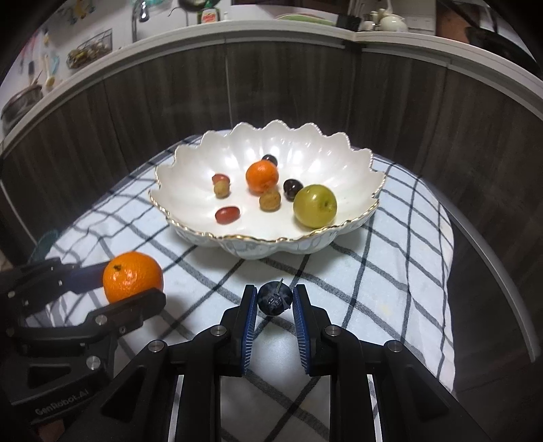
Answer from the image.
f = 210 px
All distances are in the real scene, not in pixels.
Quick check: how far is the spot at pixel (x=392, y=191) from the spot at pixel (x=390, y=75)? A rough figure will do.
17 inches
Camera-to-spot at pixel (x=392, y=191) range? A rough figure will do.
12 inches
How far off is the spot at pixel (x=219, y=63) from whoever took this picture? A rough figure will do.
18 inches
